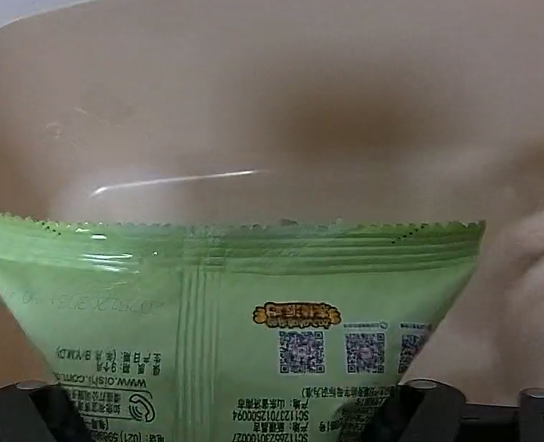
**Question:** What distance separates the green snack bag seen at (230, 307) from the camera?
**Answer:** 98 mm.

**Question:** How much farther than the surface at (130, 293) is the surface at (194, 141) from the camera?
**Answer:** 165 mm.

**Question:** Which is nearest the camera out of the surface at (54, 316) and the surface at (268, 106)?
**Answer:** The surface at (54, 316).

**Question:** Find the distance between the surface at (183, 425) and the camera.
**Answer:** 92 mm.

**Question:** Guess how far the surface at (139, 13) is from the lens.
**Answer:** 199 mm.

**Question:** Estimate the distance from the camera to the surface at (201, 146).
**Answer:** 265 mm.

